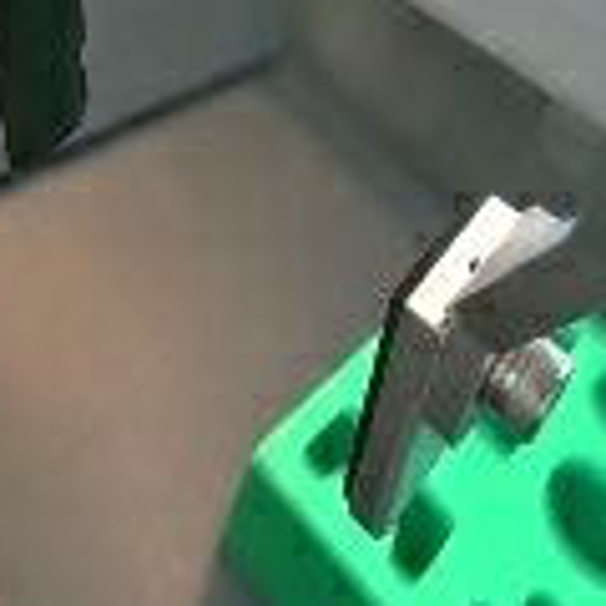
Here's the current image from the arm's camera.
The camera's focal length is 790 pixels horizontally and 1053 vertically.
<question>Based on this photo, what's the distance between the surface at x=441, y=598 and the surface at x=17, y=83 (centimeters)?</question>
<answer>23.8 centimeters.</answer>
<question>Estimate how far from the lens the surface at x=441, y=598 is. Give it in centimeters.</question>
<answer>32.3 centimeters.</answer>
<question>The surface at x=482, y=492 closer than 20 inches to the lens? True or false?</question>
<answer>True.</answer>
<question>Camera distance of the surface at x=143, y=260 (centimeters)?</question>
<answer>44.7 centimeters.</answer>
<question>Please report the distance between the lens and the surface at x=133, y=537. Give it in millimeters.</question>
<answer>342 millimeters.</answer>
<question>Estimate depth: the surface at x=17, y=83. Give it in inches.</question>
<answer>5.9 inches.</answer>
